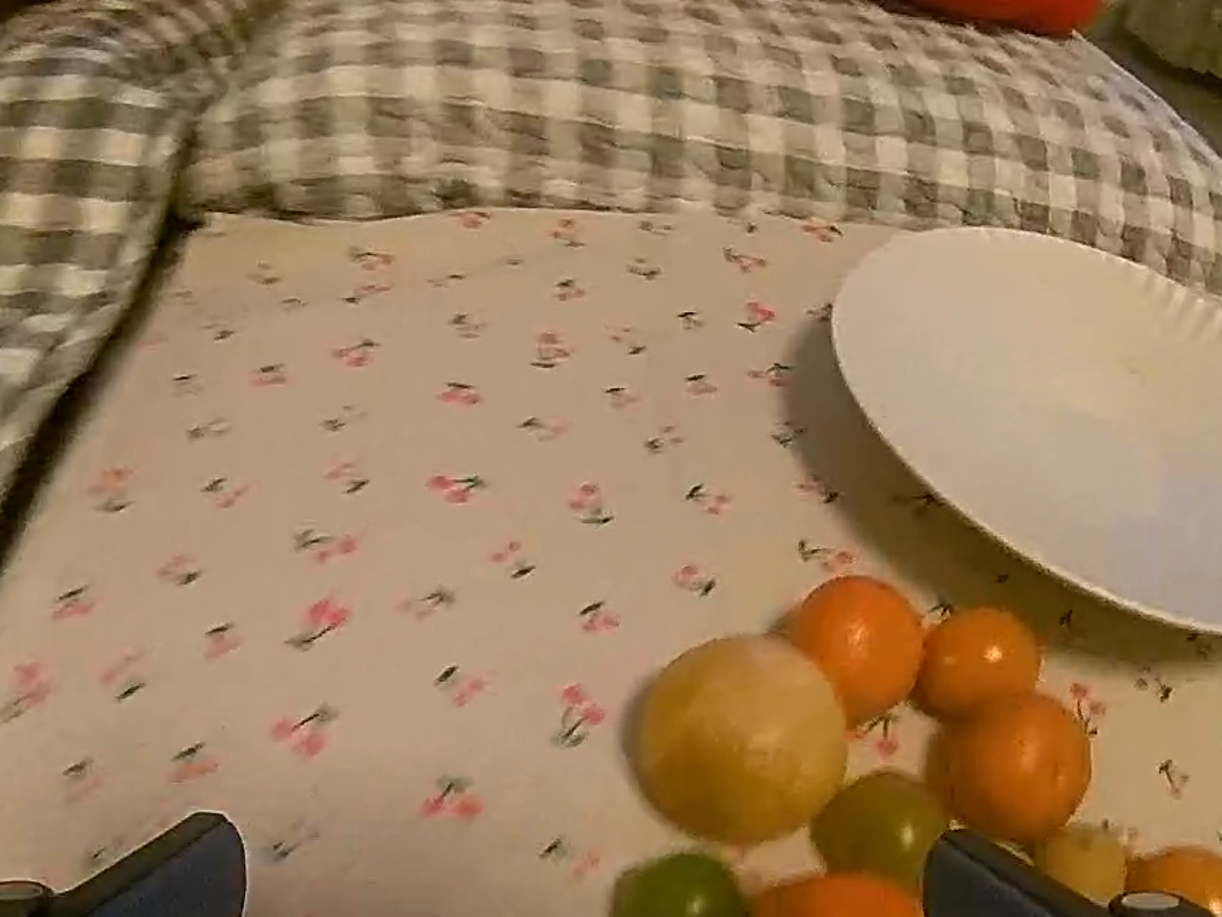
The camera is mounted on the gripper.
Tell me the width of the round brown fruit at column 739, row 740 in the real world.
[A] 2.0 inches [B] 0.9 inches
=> A
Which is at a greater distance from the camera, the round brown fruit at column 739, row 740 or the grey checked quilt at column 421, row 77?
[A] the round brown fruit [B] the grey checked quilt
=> B
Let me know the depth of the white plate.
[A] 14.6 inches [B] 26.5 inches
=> A
